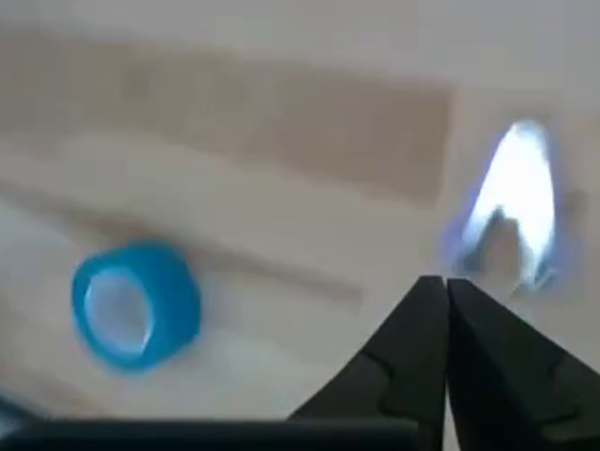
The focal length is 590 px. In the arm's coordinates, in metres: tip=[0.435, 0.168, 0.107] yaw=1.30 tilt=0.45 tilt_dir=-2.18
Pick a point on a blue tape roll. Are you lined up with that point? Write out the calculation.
Blue tape roll: at (137, 290)
Spot straight below the gripper: (553, 186)
Error right in the image ≈ -0.182 m
Error up in the image ≈ -0.059 m
Image right, in the arm's axes = (cos(yaw), sin(yaw)) = (cos(1.30), sin(1.30)) = (0.267, 0.964)
Image up, in the arm's axes = (-sin(yaw), cos(yaw)) = (-0.964, 0.267)
Move = error right × image right + error up × image up = -0.182 × (0.267, 0.964) + (-0.059) × (-0.964, 0.267) = (0.008, -0.191) m
New position = tip + move = (0.435, 0.168) + (0.008, -0.191) = (0.443, -0.023) m
Length of the move = √(0.008² + (-0.191)²) = 0.191 m
Lined up (within 0.02 m)? 0.191 ≥ 0.02, so no
